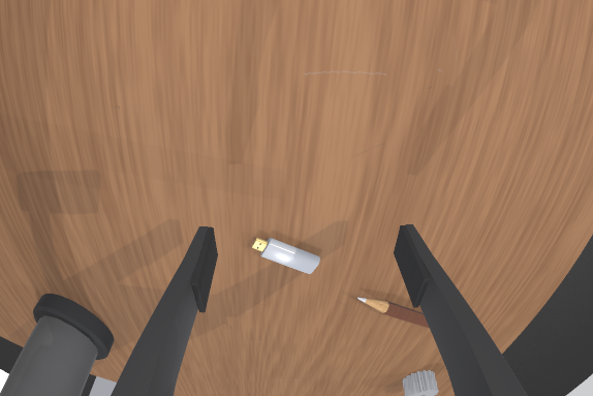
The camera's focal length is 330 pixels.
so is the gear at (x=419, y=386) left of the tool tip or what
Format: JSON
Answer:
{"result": false}
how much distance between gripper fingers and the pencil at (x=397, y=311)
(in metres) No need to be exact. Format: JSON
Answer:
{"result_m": 0.11}
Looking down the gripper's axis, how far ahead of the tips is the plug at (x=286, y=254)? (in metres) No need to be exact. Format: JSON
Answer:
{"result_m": 0.03}
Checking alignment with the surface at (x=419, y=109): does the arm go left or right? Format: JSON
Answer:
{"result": "right"}
